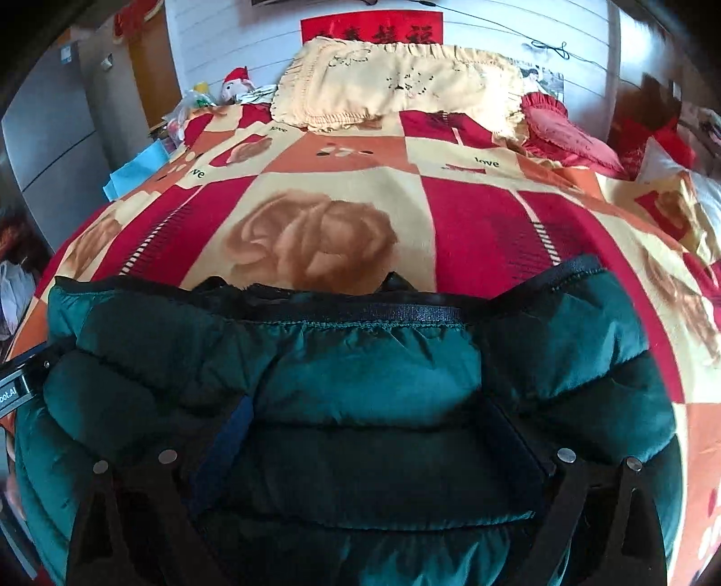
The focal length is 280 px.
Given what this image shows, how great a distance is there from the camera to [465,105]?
1.857ft

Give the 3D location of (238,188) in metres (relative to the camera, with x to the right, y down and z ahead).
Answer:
(-0.196, -0.206, 0.371)

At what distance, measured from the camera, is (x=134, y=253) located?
287 mm

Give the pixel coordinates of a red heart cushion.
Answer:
[568,131]

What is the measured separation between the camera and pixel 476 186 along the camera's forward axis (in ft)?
1.066

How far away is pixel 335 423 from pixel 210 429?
5.2cm

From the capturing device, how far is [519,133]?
1.846 feet

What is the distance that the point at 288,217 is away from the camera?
0.300 meters

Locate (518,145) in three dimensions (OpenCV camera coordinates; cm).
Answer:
(38.8, -43.3, 51.2)

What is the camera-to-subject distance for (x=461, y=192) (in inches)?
12.33

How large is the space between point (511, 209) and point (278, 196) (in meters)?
0.302

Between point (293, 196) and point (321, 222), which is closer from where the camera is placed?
point (321, 222)

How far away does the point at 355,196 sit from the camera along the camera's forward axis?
315 mm

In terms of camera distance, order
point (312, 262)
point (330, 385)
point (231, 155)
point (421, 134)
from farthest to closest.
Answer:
point (421, 134) > point (231, 155) > point (312, 262) > point (330, 385)

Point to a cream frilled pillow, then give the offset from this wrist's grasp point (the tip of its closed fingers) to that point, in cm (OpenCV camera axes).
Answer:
(397, 81), offset (9.6, -71.7, 44.3)

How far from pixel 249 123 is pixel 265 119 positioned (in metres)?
0.049

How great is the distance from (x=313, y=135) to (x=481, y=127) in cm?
44.4

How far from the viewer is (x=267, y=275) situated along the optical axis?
9.53 inches

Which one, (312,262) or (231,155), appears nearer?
(312,262)
